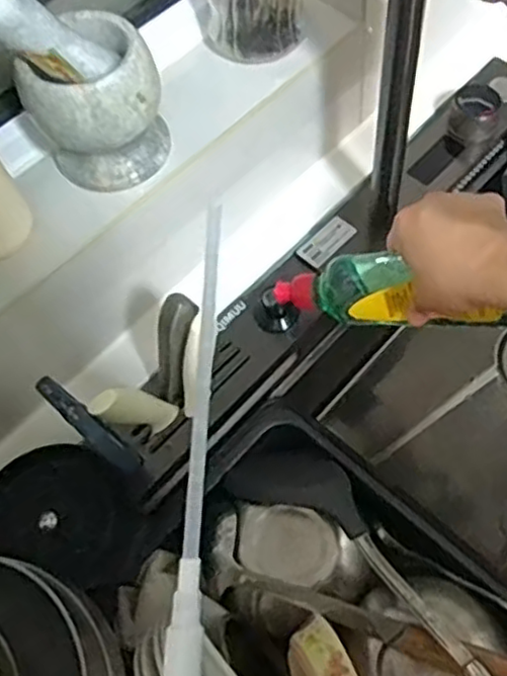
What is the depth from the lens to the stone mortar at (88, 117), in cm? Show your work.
Edge pixels: (59, 15), (150, 178)
Real size parallel to the image plane ≈ 14.1 cm
Apparent size = √((150 - 59)² + (178 - 15)²) = 187 px
Focal length ≈ 680 px
Depth = focal length × real size / apparent size = 680 × 14.1 / 187 = 51.3 cm
